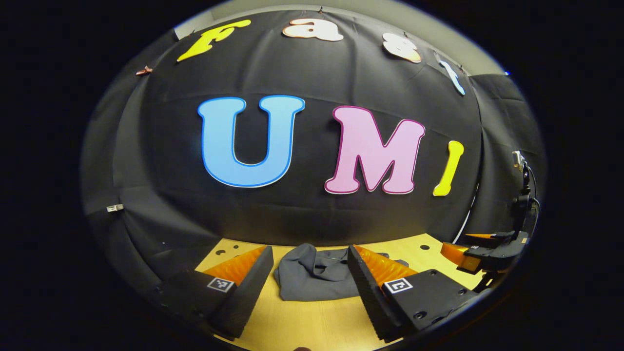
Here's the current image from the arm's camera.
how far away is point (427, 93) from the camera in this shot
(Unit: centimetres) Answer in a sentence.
The estimated depth of point (427, 93) from the camera is 41 centimetres.

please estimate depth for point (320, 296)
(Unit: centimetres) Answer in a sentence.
In this image, the depth of point (320, 296) is roughly 33 centimetres.

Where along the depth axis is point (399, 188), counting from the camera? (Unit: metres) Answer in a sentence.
The camera sees point (399, 188) at a depth of 0.51 metres.

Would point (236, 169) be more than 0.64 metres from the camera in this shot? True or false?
False.

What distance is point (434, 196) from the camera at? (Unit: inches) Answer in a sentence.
Seen from the camera, point (434, 196) lies at a depth of 22 inches.

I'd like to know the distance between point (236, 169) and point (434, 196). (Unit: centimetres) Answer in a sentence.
Point (236, 169) and point (434, 196) are 81 centimetres apart.

